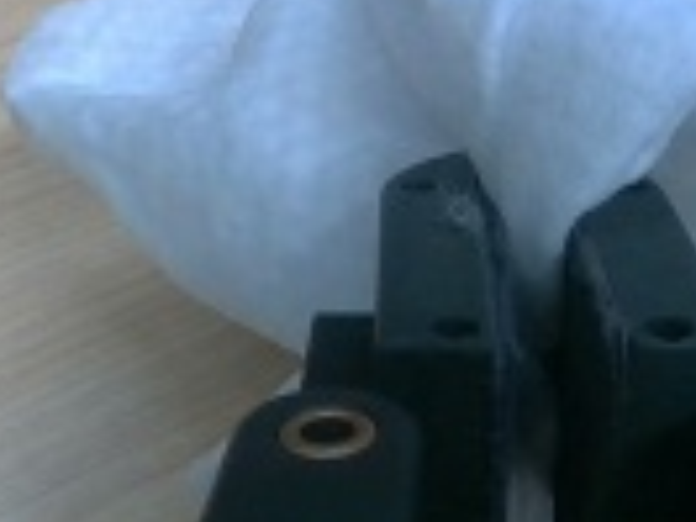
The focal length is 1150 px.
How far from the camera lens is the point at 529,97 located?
0.096 metres

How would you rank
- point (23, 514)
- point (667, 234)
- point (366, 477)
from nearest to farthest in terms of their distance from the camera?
point (366, 477)
point (667, 234)
point (23, 514)

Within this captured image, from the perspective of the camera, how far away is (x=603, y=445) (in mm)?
78

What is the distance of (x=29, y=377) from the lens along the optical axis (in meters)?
0.170

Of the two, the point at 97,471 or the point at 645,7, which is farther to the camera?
the point at 97,471

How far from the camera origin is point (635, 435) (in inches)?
2.97

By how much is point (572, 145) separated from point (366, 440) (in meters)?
0.036

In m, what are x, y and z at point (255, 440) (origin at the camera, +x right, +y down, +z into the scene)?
(-0.006, 0.011, 0.072)

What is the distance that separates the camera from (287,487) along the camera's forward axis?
0.067 metres

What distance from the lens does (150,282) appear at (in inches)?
7.02

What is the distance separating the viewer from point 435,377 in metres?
0.079

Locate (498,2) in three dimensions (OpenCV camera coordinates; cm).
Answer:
(1.3, -2.2, 9.7)

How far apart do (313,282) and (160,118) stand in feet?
0.083

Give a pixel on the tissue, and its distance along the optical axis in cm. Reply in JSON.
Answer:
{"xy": [556, 44], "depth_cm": 9.5}

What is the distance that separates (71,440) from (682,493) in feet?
0.356

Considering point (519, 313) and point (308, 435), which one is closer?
point (308, 435)

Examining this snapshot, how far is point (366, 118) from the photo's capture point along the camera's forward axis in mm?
114
